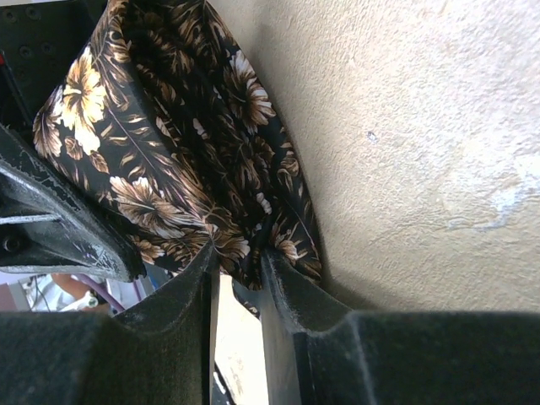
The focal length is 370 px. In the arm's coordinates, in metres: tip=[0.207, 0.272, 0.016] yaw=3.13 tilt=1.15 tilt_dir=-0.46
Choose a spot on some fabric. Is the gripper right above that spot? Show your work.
Fabric: at (159, 130)
Where the gripper would land: (240, 246)
Gap right in the picture ≈ 0.003 m
Gap up in the picture ≈ 0.053 m
Picture right, in the arm's axes = (cos(yaw), sin(yaw)) = (cos(3.13), sin(3.13)) = (-1.000, 0.012)
Picture up, in the arm's axes = (-sin(yaw), cos(yaw)) = (-0.012, -1.000)
Move = gap right · picture right + gap up · picture up = 0.003 · (-1.000, 0.012) + 0.053 · (-0.012, -1.000) = (-0.004, -0.053) m
Target = tip + move = (0.207, 0.272) + (-0.004, -0.053) = (0.203, 0.219) m
Length of the move = √((-0.004)² + (-0.053)²) = 0.053 m
Lined up (within 0.02 m)? 0.053 ≥ 0.02, so no
